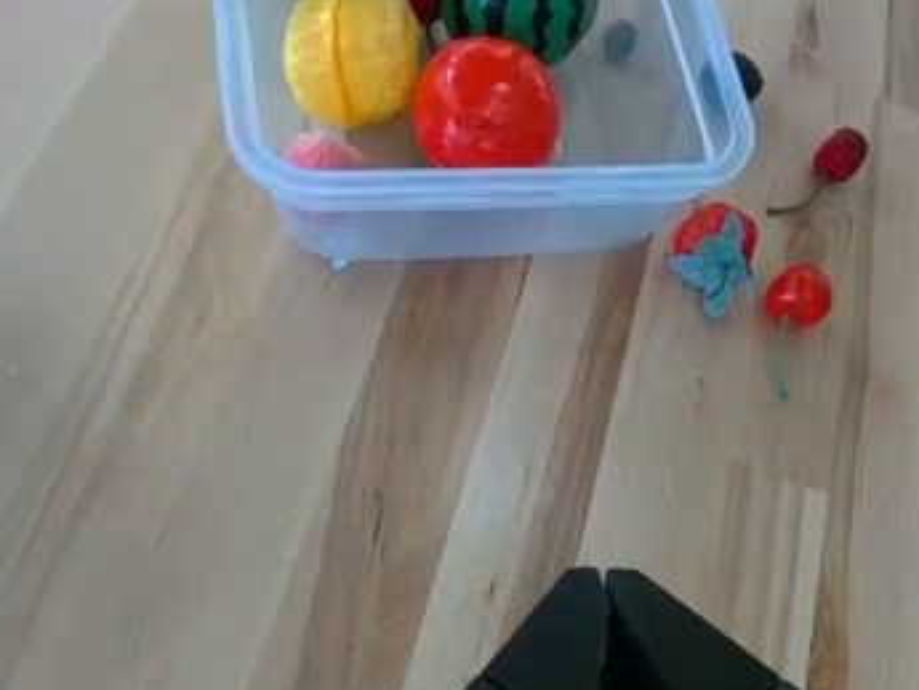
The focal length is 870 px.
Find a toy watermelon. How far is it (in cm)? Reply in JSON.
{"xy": [536, 25], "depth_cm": 32.1}
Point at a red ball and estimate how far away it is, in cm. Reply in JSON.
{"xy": [488, 107], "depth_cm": 30.3}
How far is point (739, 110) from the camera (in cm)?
28.3
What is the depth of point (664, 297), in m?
0.335
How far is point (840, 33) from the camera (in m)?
0.413
